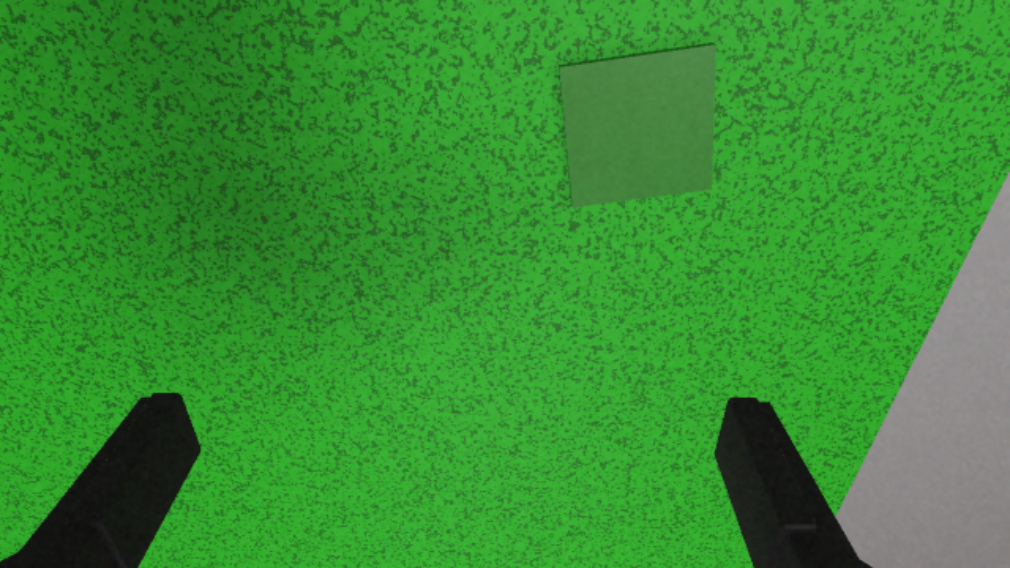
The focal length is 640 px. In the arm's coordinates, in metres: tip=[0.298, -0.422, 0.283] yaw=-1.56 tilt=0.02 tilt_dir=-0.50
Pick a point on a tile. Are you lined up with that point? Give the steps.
Tile: at (639, 123)
Where the gripper would land: (484, 113)
Offset right in the image ~ 0.075 m
Offset up in the image ~ -0.003 m
Image right, in the arm's axes = (cos(yaw), sin(yaw)) = (cos(-1.56), sin(-1.56)) = (0.011, -1.000)
Image up, in the arm's axes = (-sin(yaw), cos(yaw)) = (1.000, 0.011)
Move = offset right * image right + offset up * image up = 0.075 * (0.011, -1.000) + (-0.003) * (1.000, 0.011) = (-0.002, -0.075) m
Goal = tip + move = (0.298, -0.422) + (-0.002, -0.075) = (0.296, -0.497) m
Length of the move = sqrt((-0.002)**2 + (-0.075)**2) = 0.075 m
Lined up (within 0.02 m)? 0.075 >= 0.02, so no
